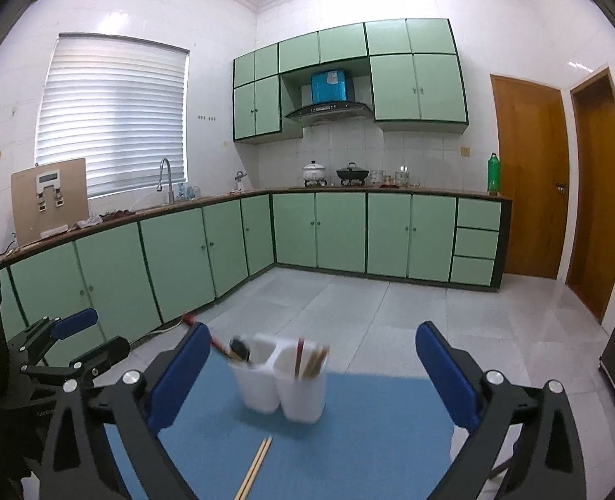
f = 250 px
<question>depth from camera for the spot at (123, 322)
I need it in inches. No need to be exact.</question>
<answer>I'd estimate 45 inches.</answer>
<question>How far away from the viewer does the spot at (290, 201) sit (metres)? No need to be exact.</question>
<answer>Roughly 2.30 metres from the viewpoint.</answer>
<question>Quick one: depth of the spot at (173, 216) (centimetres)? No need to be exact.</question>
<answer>143 centimetres from the camera.</answer>
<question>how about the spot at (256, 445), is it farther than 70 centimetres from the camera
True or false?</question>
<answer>False</answer>
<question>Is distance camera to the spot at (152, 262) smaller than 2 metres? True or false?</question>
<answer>True</answer>
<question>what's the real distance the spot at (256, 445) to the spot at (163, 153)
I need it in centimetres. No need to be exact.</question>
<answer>~222 centimetres</answer>
